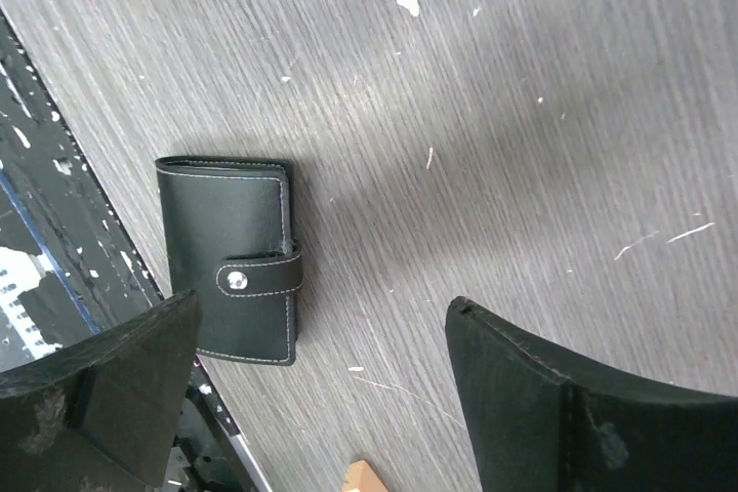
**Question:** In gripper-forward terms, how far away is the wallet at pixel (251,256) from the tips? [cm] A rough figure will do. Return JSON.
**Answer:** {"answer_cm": 5}

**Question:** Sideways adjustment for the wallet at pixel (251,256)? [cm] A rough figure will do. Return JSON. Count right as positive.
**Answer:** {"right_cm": -3}

